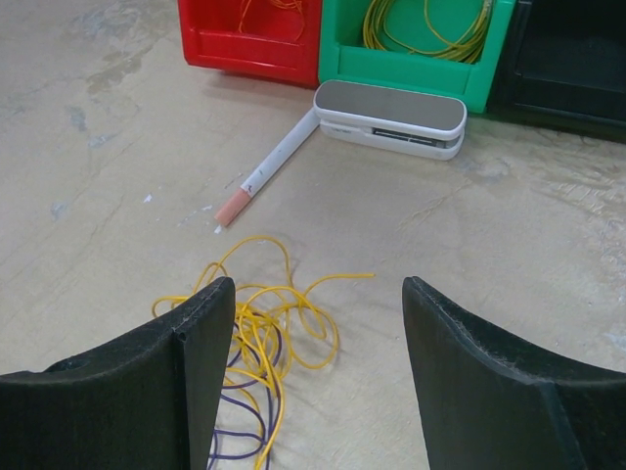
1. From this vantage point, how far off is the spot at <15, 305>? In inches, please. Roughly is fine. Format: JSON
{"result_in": 13}
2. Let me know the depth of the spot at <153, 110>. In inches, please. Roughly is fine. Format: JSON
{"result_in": 15}
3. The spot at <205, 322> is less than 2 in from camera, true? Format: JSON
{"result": false}
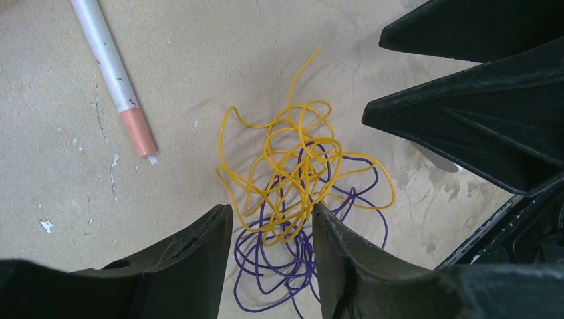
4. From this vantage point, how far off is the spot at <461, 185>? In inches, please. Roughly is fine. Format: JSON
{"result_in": 12}
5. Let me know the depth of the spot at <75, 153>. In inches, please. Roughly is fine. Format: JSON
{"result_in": 7}
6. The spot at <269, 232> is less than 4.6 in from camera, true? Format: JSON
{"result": false}
